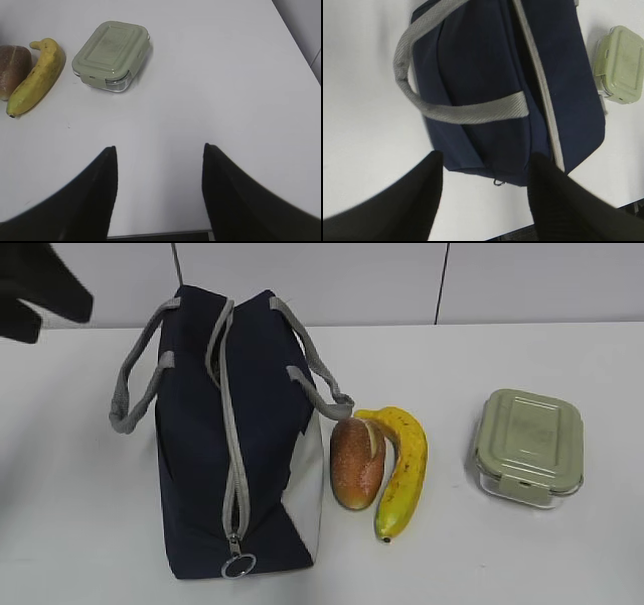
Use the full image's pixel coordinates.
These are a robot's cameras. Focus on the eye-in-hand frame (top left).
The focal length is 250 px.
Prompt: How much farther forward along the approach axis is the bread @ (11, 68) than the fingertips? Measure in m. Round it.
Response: Roughly 0.32 meters.

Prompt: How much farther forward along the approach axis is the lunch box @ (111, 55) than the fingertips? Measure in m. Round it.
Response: Roughly 0.32 meters.

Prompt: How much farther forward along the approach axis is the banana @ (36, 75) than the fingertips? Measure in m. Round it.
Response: Roughly 0.32 meters.

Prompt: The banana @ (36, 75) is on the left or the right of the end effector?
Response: Hmm, left.

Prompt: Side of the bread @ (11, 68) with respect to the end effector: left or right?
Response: It's left for the bread @ (11, 68).

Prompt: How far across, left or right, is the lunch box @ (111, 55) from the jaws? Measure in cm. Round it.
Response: That's 7 centimeters to the left.

